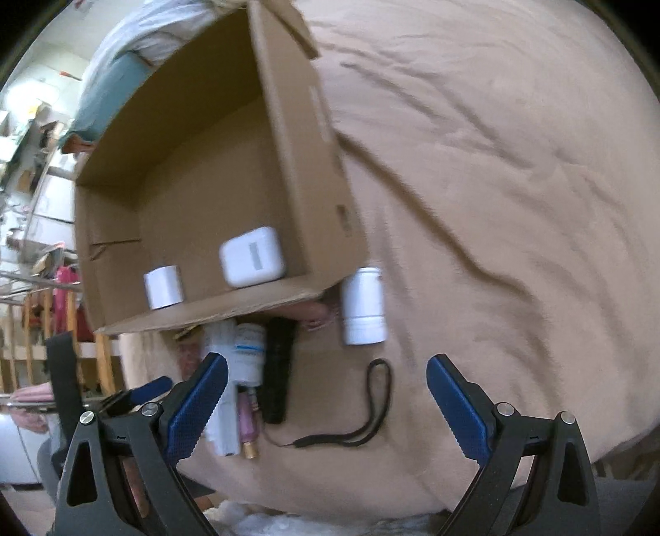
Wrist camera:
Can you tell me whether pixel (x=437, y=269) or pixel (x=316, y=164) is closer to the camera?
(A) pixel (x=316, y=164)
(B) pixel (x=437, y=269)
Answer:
(A)
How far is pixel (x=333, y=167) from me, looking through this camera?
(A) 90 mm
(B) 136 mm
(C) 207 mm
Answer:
(B)
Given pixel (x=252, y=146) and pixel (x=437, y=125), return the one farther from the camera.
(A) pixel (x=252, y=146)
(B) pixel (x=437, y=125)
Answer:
(A)
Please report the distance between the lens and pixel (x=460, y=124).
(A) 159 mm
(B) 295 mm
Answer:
(A)
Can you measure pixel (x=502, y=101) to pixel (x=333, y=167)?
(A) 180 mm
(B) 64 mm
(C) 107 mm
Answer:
(A)
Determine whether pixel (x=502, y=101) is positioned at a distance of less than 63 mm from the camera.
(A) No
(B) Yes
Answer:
(A)
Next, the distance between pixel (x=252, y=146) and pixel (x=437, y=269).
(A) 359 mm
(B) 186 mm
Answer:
(B)
